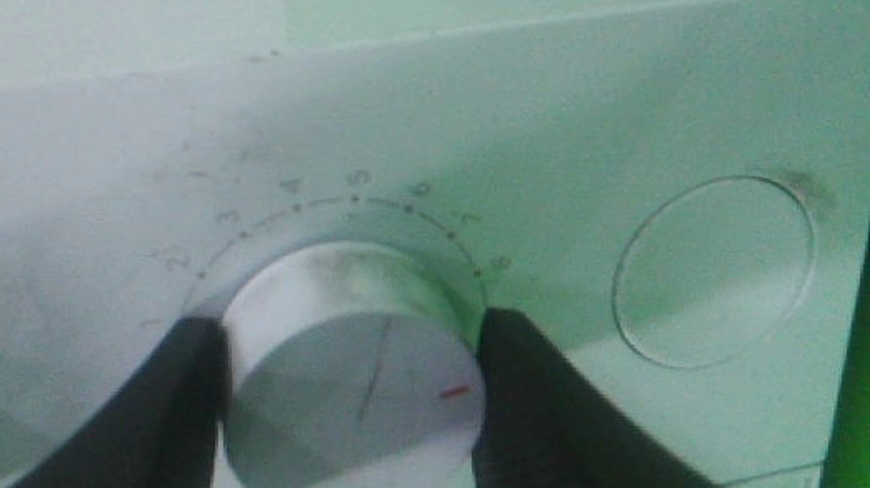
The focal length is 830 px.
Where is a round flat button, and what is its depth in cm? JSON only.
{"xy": [712, 270], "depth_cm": 13.5}
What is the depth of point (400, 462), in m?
0.12
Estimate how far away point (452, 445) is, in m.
0.11
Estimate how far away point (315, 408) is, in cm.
11.0
